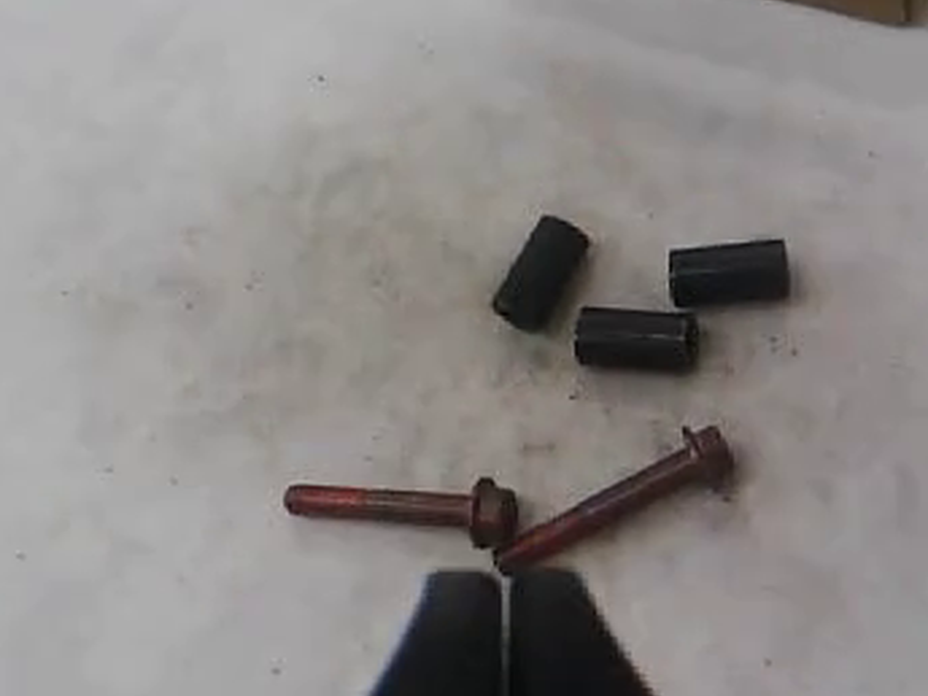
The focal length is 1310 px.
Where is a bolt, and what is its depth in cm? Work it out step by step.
Position in the image: (702, 462)
Endpoints: (525, 532), (726, 448)
Size in the image = √((726 − 525)² + (532 − 448)²) = 218 px
True size ≈ 6.3 cm
Distance from the camera = focal length × true size ÷ size in the image = 1310 × 6.3 ÷ 218 = 37.9 cm
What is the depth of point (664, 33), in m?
0.442
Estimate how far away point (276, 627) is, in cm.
39.2
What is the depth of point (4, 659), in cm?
41.5
